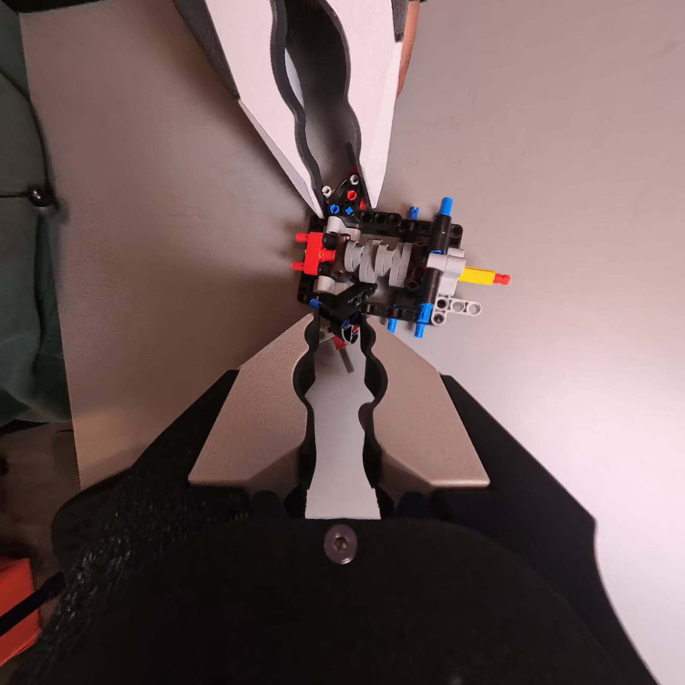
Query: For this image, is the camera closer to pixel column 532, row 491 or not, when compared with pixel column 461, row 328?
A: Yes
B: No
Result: A
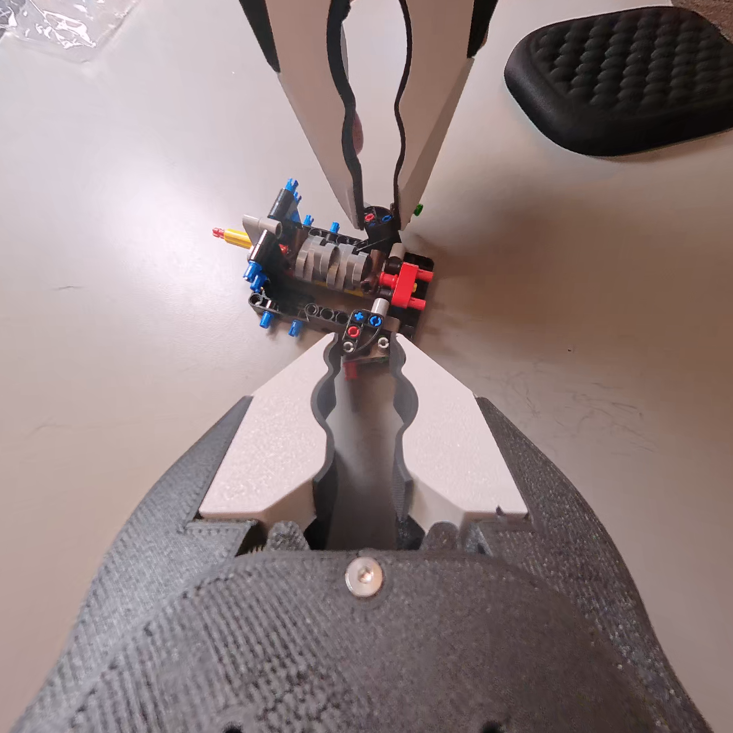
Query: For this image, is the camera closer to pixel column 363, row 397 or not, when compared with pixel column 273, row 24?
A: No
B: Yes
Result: A
